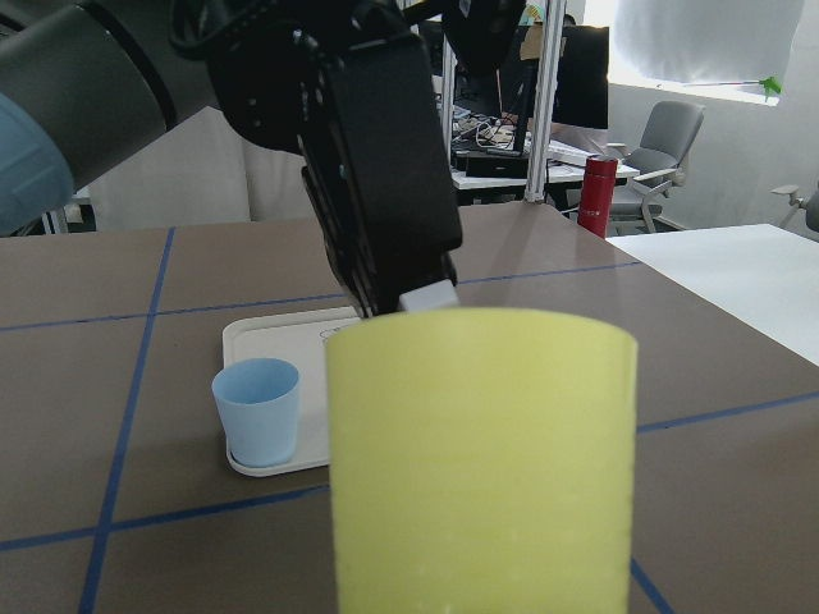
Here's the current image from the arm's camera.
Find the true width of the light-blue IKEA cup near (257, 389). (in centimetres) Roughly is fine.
I'd say 7 cm.
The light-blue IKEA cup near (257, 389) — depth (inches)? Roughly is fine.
22 in from the camera.
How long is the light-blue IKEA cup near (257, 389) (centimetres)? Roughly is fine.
About 10 cm.
